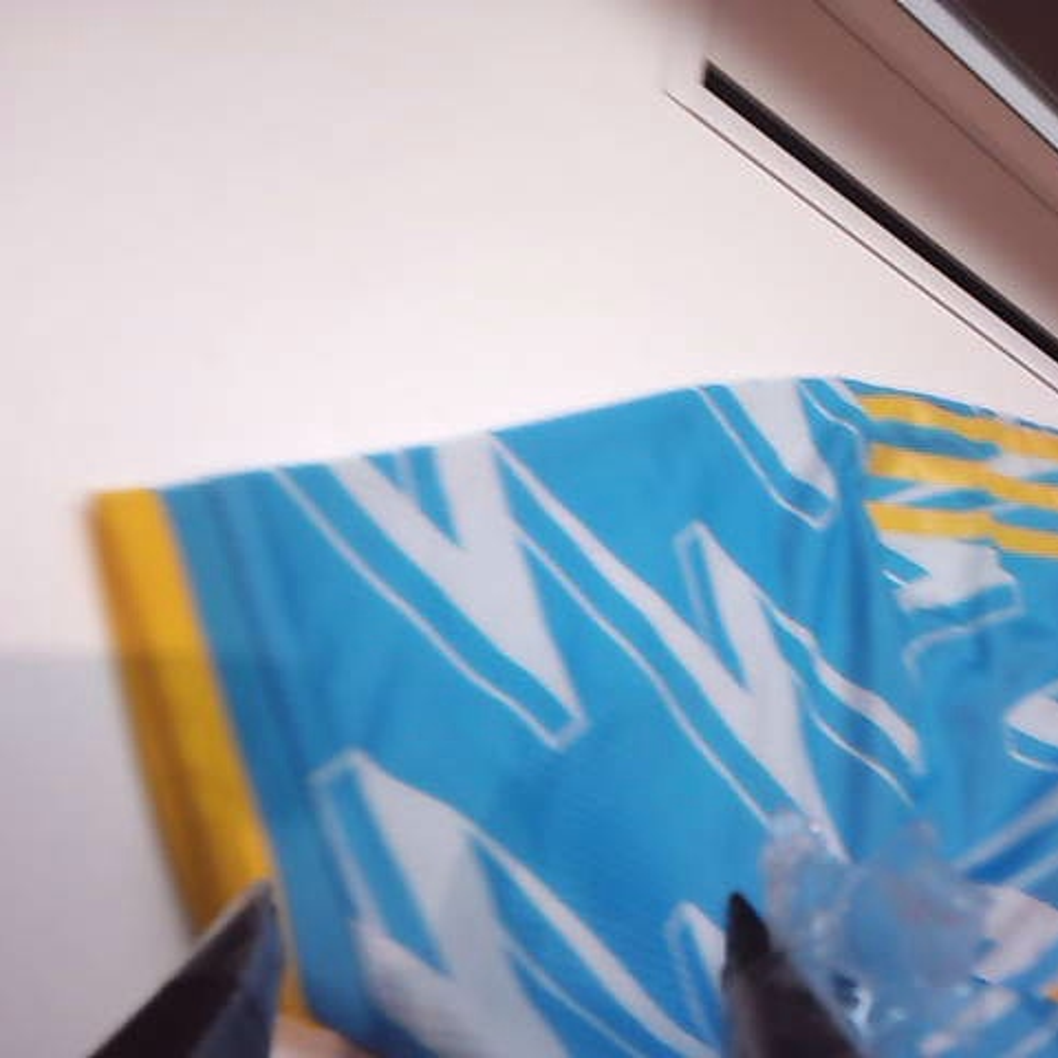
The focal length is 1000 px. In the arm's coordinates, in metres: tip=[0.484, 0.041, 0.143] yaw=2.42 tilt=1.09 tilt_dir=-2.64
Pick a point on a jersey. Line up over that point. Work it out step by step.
Jersey: at (519, 682)
Spot straight below the gripper: (201, 982)
Gap right in the image ≈ 0.056 m
Gap up in the image ≈ 0.065 m
Image right, in the arm's axes = (cos(yaw), sin(yaw)) = (cos(2.42), sin(2.42)) = (-0.751, 0.661)
Image up, in the arm's axes = (-sin(yaw), cos(yaw)) = (-0.661, -0.751)
Move = gap right × image right + gap up × image up = 0.056 × (-0.751, 0.661) + 0.065 × (-0.661, -0.751) = (-0.085, -0.012) m
Target = tip + move = (0.484, 0.041) + (-0.085, -0.012) = (0.399, 0.029) m
Length of the move = √((-0.085)² + (-0.012)²) = 0.086 m
Lined up before the move (within 0.02 m)? 0.086 ≥ 0.02, so no
